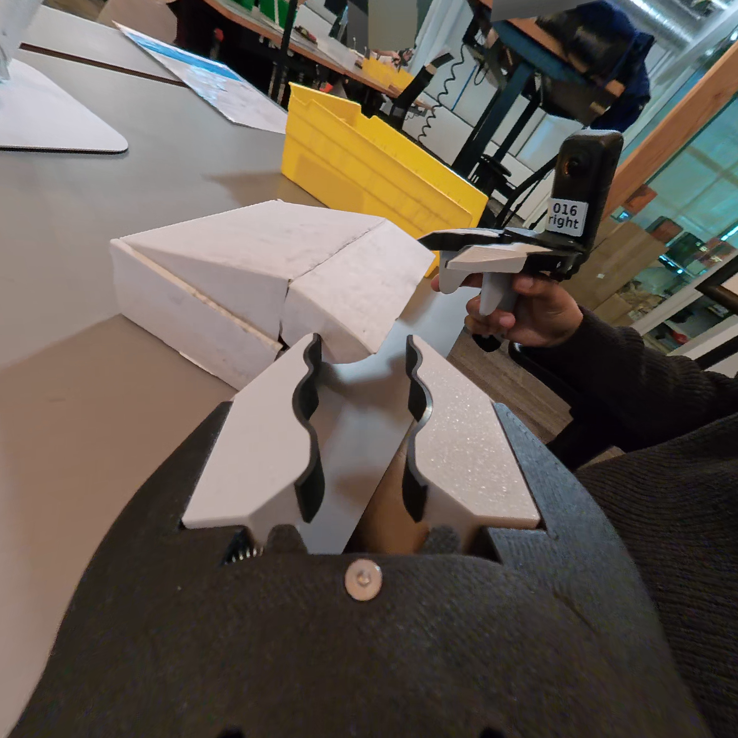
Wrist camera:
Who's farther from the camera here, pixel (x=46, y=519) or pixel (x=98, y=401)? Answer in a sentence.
Of the pair pixel (x=46, y=519) and pixel (x=98, y=401), the one farther out is pixel (x=98, y=401).
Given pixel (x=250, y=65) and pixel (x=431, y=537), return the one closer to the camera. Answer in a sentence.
In this photo, of pixel (x=250, y=65) and pixel (x=431, y=537), the one closer to the camera is pixel (x=431, y=537).
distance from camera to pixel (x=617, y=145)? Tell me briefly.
Along the camera's viewing axis, pixel (x=617, y=145) is 24.7 centimetres out.
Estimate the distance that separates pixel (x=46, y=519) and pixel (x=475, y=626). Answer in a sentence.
The direct distance between pixel (x=46, y=519) and pixel (x=475, y=626) works out to 16.7 centimetres.
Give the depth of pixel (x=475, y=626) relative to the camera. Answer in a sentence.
Relative to the camera, pixel (x=475, y=626) sits at a depth of 4.5 centimetres.
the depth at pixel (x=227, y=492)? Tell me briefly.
Along the camera's viewing axis, pixel (x=227, y=492) is 6.8 centimetres out.
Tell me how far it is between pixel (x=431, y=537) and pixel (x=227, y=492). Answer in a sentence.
A straight line from pixel (x=431, y=537) to pixel (x=227, y=492) would be 4.4 centimetres long.
